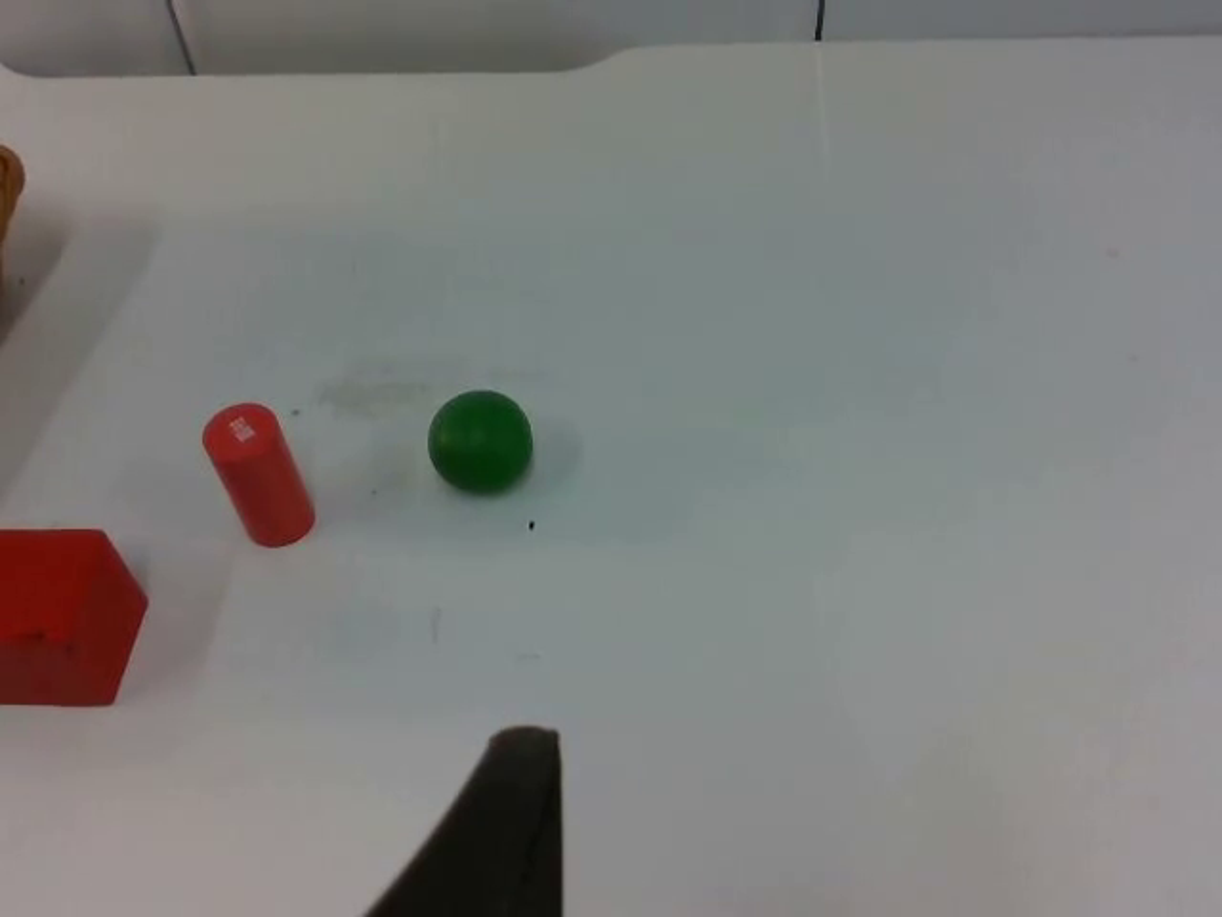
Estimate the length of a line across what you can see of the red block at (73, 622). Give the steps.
Physical size ~ 6.6 cm
Edge pixels: (73, 530), (73, 705)
Size in pixels = 705 - 530 = 175 px
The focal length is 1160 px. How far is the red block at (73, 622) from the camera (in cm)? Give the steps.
Depth = focal length * physical size / size in pixels = 1160 * 6.6 / 175 = 43.7 cm
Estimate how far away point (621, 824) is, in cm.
40.2
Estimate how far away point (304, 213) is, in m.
0.629
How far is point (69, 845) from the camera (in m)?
0.405
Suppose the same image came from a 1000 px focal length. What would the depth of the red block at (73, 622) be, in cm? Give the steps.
Depth = focal length * physical size / size in pixels = 1000 * 6.6 / 175 = 37.7 cm
